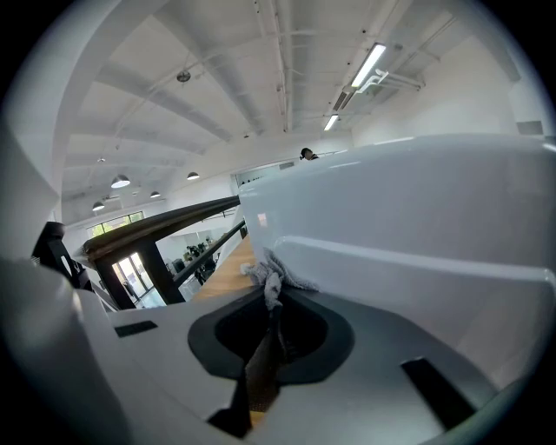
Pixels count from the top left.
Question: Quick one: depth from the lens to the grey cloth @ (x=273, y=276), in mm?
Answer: Approximately 105mm.

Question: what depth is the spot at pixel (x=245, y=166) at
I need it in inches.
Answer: About 227.9in from the camera.

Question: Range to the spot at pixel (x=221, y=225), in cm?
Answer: The spot at pixel (x=221, y=225) sits about 649.7cm away.

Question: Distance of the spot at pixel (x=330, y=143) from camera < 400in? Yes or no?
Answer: Yes

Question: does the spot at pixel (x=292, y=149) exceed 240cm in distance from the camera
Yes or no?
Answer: Yes

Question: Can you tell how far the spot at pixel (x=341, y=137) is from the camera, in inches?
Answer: The spot at pixel (x=341, y=137) sits about 196.5in away.

